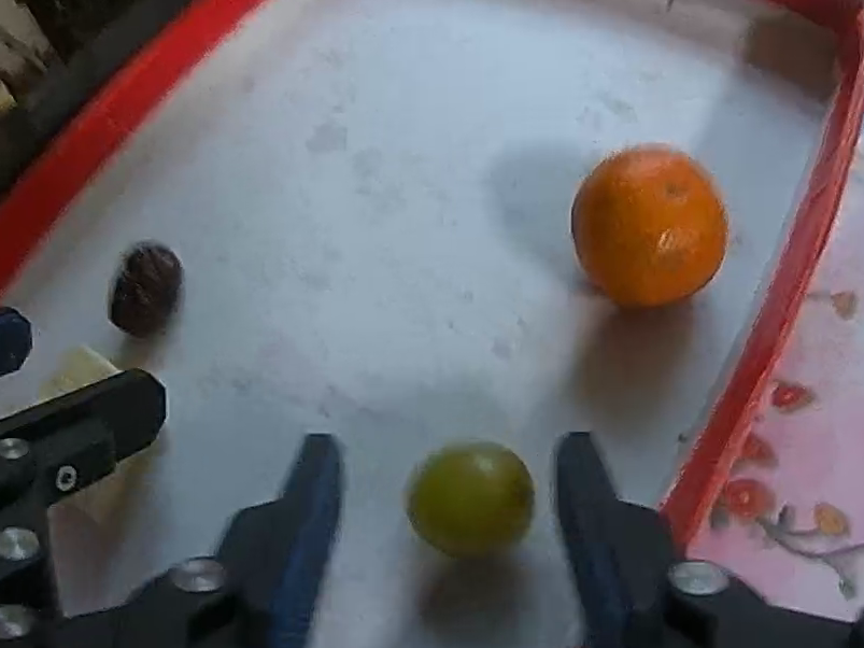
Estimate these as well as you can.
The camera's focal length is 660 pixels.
Operator: Is the x-value of the dark purple fruit at (150,280) larger than that of the green round fruit at (472,493) in the image? Return JSON.
Robot: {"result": "no"}
Operator: Assuming they are the same real size, which would fill more of this camera's frame, the dark purple fruit at (150,280) or the green round fruit at (472,493)? Return JSON.
Robot: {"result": "the green round fruit"}
Operator: Measuring horizontal pixel position from the image's left edge, is the green round fruit at (472,493) nearer to that edge than the dark purple fruit at (150,280)? Return JSON.
Robot: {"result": "no"}
Operator: If the image were displayed upside down on a monitor, which of the green round fruit at (472,493) or the dark purple fruit at (150,280) would a viewer see further up the screen? Return JSON.
Robot: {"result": "the green round fruit"}
